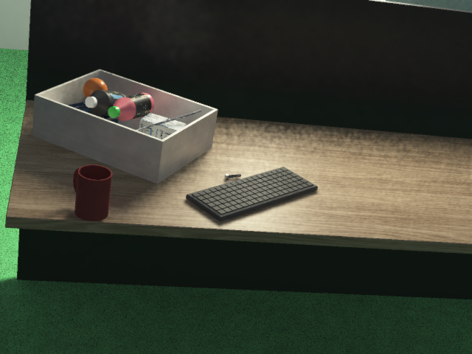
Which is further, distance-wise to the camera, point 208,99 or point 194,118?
point 208,99

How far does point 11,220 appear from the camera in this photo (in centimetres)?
186.1

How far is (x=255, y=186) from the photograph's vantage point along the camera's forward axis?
214.9cm

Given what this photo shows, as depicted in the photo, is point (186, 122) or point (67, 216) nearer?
point (67, 216)

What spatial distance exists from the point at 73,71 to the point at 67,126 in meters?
0.491

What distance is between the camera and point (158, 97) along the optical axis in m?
2.377

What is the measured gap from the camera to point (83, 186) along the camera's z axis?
1.862 meters

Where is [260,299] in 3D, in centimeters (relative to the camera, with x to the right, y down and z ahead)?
(9.3, 45.7, 308.8)

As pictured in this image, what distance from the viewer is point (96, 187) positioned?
1.859m

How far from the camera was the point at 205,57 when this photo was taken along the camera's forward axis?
2.671 metres

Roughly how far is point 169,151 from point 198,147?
0.566ft

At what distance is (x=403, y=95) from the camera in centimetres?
284.6

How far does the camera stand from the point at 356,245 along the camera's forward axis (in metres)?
2.042

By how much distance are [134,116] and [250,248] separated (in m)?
0.982

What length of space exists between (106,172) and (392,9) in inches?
49.07

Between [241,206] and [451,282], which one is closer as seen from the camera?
[241,206]

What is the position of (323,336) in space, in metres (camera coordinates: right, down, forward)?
(0.312, 0.570, 2.941)

